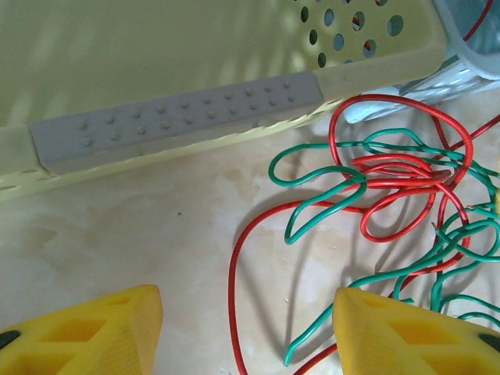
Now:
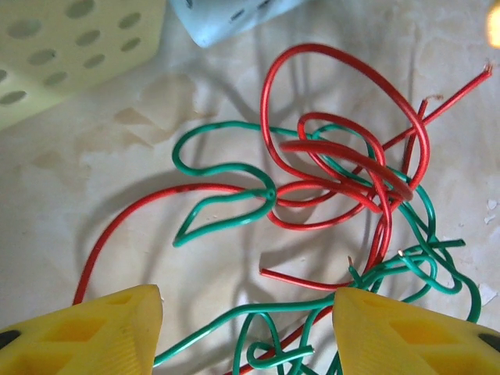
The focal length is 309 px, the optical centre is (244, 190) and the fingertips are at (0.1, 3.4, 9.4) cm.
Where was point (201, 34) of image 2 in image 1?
[349, 116]
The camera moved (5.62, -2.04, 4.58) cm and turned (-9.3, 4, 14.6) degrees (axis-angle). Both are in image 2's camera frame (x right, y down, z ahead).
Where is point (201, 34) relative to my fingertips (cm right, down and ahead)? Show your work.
Same point in image 1: (349, 116)
Lens distortion: small
Without the rotation = (349, 116) rotated by (9.3, -4, -14.6) degrees = (302, 40)
Shift in x = 302 - 201 = 101 px
Pixels from centre = 302 - 244 = 58 px
Depth = (focal length * move right - pixels from centre * move ahead) / shift = (309 * 5.62 - 58 * 4.58) / 101 = (1736.58 - 265.64) / 101 = 1470.94 / 101 = 14.6 cm
Right of the camera = (x - centre x) * depth / focal length = (201 - 244) * 14.6 / 309 = -2.0 cm
Down from the camera = (y - centre y) * depth / focal length = (34 - 190) * 14.6 / 309 = -7.4 cm
From the fingertips = (right, down, depth) - fingertips = (-2.0, -7.4, 14.6) - (0.1, 3.4, 9.4) = (-2.1, -10.8, 5.2) cm
Between the fingers? no
